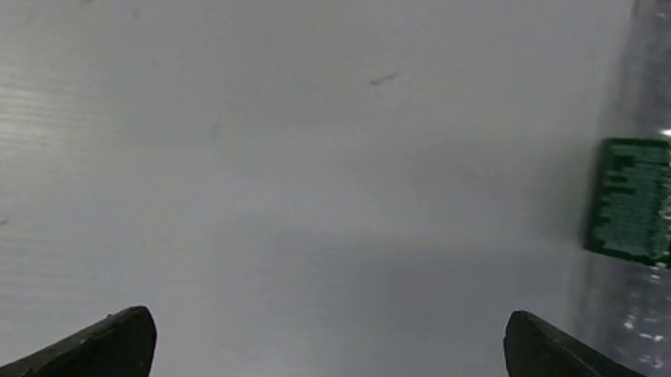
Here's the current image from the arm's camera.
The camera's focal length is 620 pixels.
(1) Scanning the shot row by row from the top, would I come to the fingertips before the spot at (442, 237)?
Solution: no
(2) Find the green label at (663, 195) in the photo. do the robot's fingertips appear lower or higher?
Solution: lower
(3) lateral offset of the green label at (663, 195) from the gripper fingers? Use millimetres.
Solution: right: 141
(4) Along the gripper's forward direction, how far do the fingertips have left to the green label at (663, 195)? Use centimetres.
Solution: 10.8
